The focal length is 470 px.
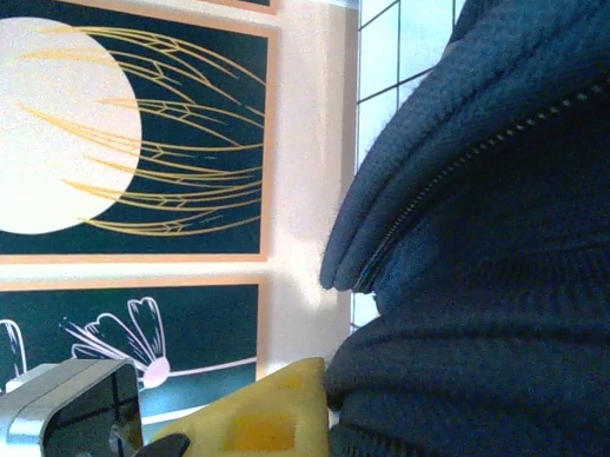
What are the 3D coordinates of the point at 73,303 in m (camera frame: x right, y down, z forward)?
(-0.284, 0.092, 0.589)

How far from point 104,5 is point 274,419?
643mm

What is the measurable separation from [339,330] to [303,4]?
48.1cm

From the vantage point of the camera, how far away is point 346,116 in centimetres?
70.3

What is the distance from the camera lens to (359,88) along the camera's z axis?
619mm

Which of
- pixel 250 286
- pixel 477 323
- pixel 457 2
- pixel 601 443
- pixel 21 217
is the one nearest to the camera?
pixel 601 443

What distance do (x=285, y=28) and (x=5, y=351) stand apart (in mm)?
547

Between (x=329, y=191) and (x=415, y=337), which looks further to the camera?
(x=329, y=191)

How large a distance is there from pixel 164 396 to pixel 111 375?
531 mm

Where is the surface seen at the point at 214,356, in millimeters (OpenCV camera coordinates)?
(-123, 176, 654)

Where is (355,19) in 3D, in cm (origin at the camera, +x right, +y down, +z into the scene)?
(7.7, -32.1, 69.9)

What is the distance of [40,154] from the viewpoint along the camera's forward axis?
568 mm

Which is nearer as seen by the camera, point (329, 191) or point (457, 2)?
point (457, 2)

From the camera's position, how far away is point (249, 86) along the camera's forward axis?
0.651 meters

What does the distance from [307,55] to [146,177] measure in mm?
288

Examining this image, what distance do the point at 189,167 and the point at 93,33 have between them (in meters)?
0.199

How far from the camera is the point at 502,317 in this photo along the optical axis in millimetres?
72

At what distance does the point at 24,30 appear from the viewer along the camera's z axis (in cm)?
55.4

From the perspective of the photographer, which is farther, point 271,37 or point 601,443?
point 271,37

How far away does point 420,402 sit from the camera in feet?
0.234

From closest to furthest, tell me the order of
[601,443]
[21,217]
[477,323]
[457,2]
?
1. [601,443]
2. [477,323]
3. [457,2]
4. [21,217]

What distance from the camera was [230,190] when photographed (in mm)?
650

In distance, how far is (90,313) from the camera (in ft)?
1.957
